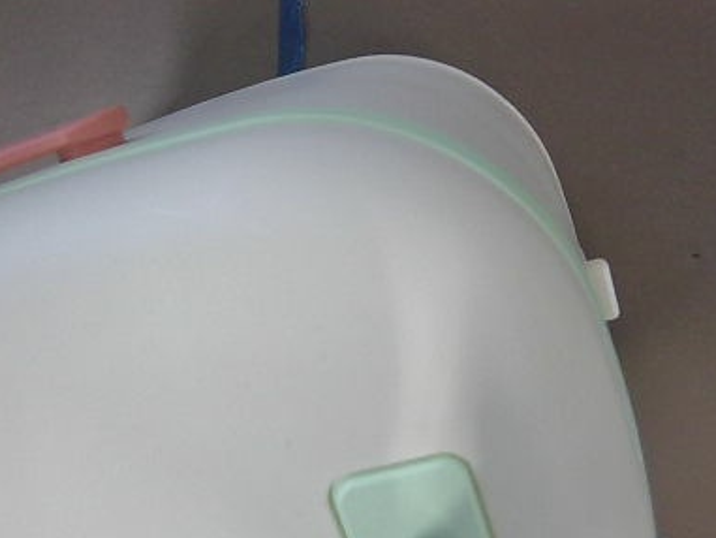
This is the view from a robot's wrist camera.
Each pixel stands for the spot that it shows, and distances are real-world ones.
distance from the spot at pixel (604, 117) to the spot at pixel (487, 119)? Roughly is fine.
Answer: 0.08 m
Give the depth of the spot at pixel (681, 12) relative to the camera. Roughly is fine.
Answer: 0.28 m
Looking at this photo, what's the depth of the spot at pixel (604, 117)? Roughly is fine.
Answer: 0.30 m
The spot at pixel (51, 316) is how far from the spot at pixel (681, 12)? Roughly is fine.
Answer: 0.23 m
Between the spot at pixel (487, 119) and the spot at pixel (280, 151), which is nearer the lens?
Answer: the spot at pixel (280, 151)
